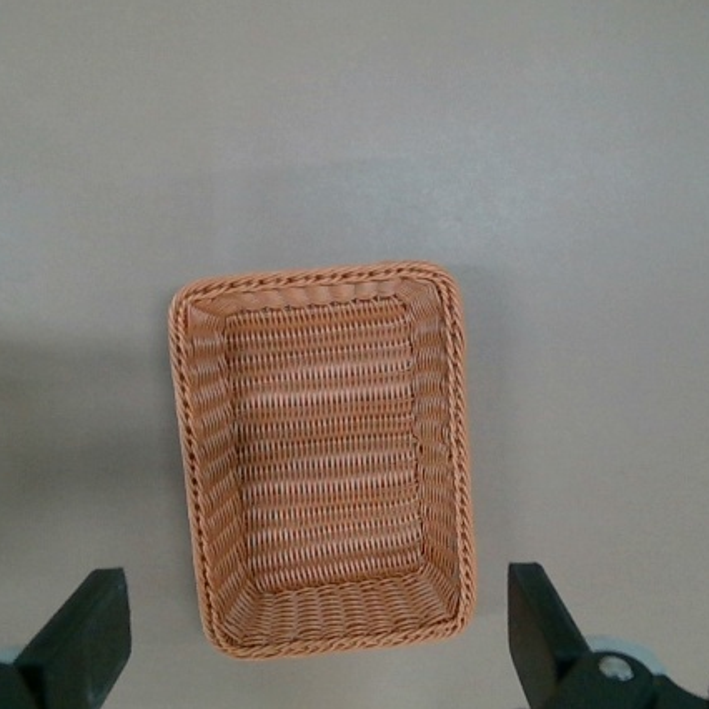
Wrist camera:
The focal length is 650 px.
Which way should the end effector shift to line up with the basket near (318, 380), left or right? Left, no doubt.
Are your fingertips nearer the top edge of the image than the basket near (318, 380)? No.
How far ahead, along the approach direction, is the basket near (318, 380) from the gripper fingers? 43.6 cm in the pointing direction.
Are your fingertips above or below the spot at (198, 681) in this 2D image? The fingertips appear above the spot at (198, 681) in the 2D image.
